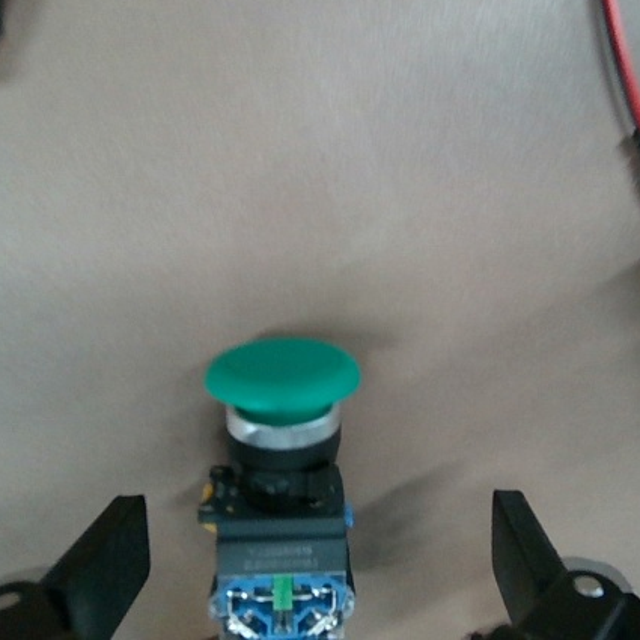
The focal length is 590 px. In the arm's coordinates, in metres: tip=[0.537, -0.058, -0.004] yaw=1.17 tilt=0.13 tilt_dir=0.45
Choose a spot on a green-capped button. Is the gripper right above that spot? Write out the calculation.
Green-capped button: pixel (283, 383)
Going straight down, the gripper lands at: (323, 505)
Error right in the picture ≈ -0.009 m
Error up in the picture ≈ 0.042 m
Picture right, in the arm's axes = (cos(yaw), sin(yaw)) = (cos(1.17), sin(1.17)) = (0.390, 0.921)
Picture up, in the arm's axes = (-sin(yaw), cos(yaw)) = (-0.921, 0.390)
Move = error right * picture right + error up * picture up = -0.009 * (0.390, 0.921) + 0.042 * (-0.921, 0.390) = (-0.042, 0.008) m
Goal = tip + move = (0.537, -0.058) + (-0.042, 0.008) = (0.495, -0.050) m
Distance to move = sqrt((-0.042)^2 + 0.008^2) = 0.043 m
Lined up (within 0.02 m)? 0.043 >= 0.02, so no
